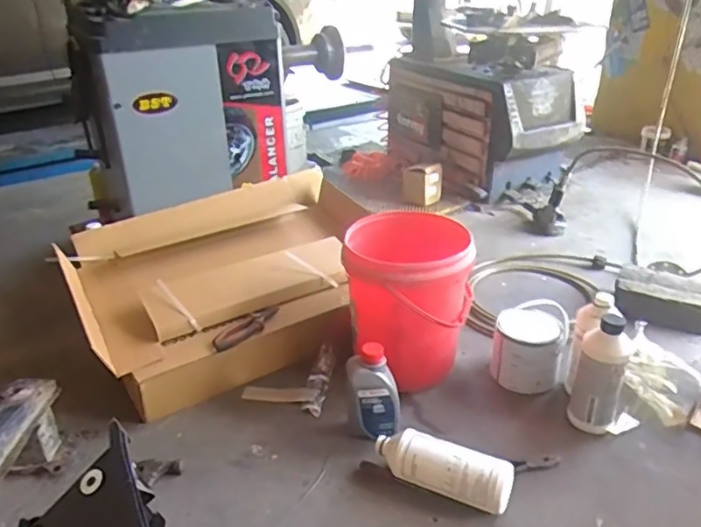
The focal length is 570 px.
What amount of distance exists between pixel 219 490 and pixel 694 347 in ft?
3.766

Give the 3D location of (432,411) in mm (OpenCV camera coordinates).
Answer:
(173, 310, 1203)

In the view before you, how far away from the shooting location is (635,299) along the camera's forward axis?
4.843 ft

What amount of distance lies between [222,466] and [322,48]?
1226 mm

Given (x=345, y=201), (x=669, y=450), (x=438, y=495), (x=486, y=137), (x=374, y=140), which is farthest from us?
(x=374, y=140)

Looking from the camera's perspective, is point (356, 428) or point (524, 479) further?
point (356, 428)

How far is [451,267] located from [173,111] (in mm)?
805

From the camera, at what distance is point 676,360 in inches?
46.96

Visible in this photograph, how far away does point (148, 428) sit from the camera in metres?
1.123

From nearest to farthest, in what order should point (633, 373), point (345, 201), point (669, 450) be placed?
point (669, 450) → point (633, 373) → point (345, 201)

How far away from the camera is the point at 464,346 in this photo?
1398mm

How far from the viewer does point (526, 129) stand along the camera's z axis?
2.019 metres

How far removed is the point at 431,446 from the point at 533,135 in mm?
1379

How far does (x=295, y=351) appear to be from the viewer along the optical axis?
128.7 centimetres

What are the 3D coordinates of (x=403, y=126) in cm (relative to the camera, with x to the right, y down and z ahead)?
(22.9, -58.9, 247.1)

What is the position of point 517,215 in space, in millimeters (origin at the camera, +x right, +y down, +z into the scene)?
(628, -179, 2160)

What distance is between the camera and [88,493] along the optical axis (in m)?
0.384

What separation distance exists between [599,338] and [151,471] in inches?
34.43

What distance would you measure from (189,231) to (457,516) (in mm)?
899

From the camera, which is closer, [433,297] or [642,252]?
[433,297]

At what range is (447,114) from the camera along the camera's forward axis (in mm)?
2247

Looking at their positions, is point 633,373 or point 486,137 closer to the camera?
point 633,373

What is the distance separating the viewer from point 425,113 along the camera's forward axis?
2.284 metres
